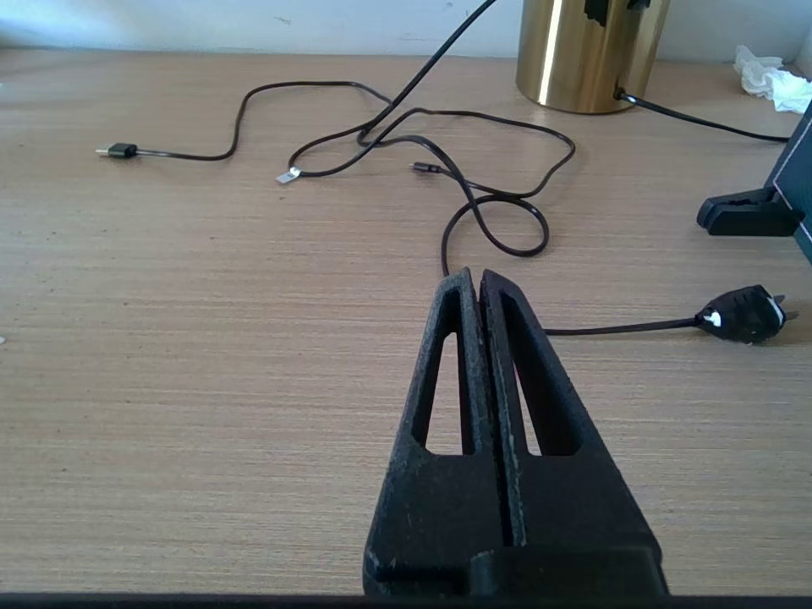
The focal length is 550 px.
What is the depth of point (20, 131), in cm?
46.4
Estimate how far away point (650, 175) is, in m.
0.428
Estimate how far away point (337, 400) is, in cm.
28.5
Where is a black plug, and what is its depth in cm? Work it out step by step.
Location: (743, 318)
Opposite edges: (704, 330), (779, 305)
Size in pixels = sqrt((779 - 704)^2 + (330 - 305)^2) = 79 px
True size ≈ 4.4 cm
Depth = focal length * true size / size in pixels = 550 * 4.4 / 79 = 30.6 cm
